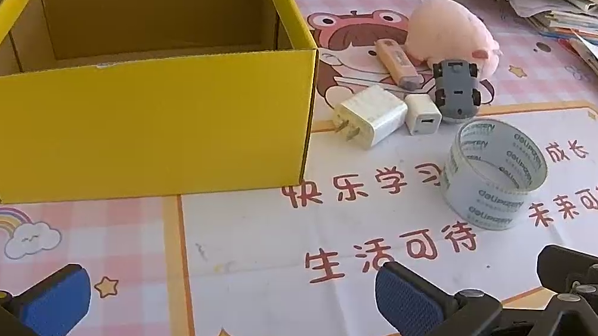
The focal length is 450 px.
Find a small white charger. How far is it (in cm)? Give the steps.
Position in the image: (374, 112)
Endpoints: (355, 94), (385, 137)
Size in the image = sqrt((385 - 355)^2 + (137 - 94)^2) = 52 px
Actual size: about 4.5 cm
Distance = focal length * actual size / size in the image = 450 * 4.5 / 52 = 38.9 cm
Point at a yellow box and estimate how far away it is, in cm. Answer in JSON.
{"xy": [158, 72], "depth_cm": 25.4}
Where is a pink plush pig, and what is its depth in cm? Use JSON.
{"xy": [443, 29], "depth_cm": 41.5}
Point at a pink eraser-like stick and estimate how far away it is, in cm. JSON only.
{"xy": [390, 50], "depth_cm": 44.7}
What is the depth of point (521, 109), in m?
0.41
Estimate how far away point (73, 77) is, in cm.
25.0
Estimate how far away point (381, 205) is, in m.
0.32
